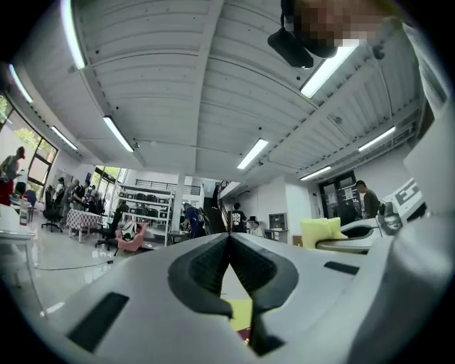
**Question:** is the spot at pixel (297, 238) nearer to camera compared to the cloth at pixel (319, 231)
True or false?
**Answer:** False

**Question:** In terms of distance from the camera, does the spot at pixel (263, 127) exceed the spot at pixel (232, 166)? True or false?
**Answer:** False

**Question:** Find the distance between the spot at pixel (165, 150) and the camera. (in meters) Number only.
**Answer:** 2.71

**Question:** Let me know the depth of the spot at pixel (249, 102). (in meters) Number only.
**Answer:** 1.49

